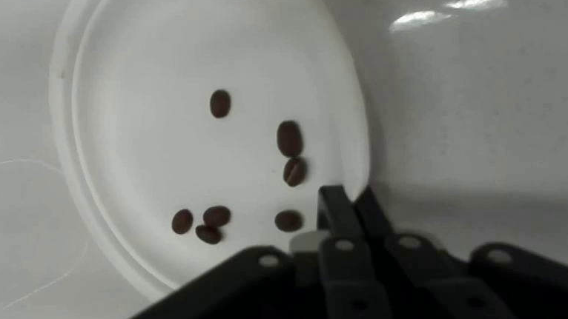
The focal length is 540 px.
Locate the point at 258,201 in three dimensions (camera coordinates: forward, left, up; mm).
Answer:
(202, 10, -16)

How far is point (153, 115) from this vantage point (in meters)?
0.22

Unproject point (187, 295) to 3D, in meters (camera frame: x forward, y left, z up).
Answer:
(0.107, 0.019, -0.027)

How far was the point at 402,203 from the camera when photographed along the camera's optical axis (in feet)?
0.57

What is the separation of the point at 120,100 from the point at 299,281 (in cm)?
13.5

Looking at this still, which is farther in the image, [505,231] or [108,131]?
[108,131]

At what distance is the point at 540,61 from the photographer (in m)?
0.15

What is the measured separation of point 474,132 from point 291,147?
5.9 cm

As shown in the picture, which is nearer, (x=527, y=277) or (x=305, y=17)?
(x=527, y=277)

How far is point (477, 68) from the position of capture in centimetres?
15.6

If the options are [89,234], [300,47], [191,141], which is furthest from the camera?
[89,234]

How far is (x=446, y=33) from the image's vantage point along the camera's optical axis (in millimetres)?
157

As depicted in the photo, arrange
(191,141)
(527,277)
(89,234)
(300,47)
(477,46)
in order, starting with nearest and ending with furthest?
(527,277) → (477,46) → (300,47) → (191,141) → (89,234)

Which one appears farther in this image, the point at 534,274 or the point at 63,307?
the point at 63,307

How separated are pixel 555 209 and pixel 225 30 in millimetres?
118

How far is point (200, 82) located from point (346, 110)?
63 millimetres

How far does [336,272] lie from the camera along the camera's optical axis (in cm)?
11.6

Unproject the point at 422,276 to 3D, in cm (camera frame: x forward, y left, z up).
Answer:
(11.5, -2.9, -2.4)

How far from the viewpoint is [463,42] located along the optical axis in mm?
156

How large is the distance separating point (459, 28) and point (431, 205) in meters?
0.05

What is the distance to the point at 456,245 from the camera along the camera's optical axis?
0.556 feet

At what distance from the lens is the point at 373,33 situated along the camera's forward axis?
0.545 ft

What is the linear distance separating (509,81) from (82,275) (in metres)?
0.22
